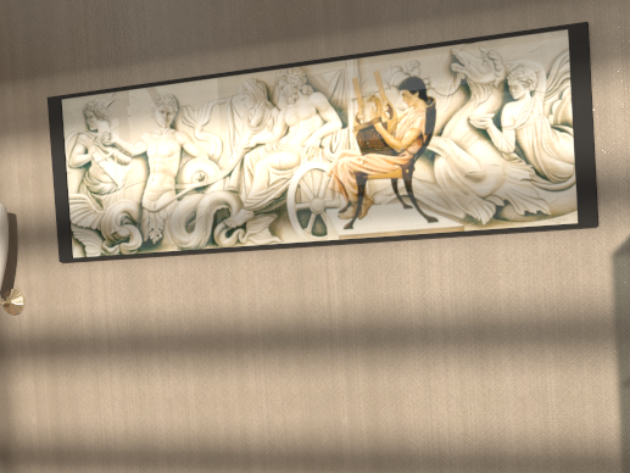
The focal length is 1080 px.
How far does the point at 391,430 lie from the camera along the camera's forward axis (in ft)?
9.35

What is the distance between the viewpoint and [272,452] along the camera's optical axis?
2967 millimetres

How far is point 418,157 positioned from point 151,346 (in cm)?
94

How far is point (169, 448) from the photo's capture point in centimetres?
307

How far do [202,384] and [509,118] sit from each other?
111 centimetres

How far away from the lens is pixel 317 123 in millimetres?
2897

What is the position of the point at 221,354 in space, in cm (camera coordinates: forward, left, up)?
(302, 26, -33)

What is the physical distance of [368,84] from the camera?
9.35ft

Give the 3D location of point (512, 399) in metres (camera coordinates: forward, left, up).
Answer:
(2.75, -0.50, -0.41)

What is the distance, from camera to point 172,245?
3.05 m

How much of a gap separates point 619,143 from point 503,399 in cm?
69

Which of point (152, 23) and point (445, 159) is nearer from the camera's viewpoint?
point (445, 159)

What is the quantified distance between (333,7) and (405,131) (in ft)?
1.26

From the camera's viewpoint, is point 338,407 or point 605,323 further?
point 338,407

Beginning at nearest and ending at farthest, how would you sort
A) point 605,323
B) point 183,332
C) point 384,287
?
point 605,323, point 384,287, point 183,332

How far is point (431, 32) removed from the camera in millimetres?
2807

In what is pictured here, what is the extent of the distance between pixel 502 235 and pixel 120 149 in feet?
3.67

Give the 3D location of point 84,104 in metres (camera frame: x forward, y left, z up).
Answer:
(3.14, 0.67, 0.38)

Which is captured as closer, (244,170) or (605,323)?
(605,323)

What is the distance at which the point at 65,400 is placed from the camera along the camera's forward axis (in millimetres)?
3192

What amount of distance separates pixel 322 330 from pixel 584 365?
0.68m

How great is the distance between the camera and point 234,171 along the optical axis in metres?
2.98

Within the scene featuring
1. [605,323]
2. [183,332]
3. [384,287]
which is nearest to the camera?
[605,323]
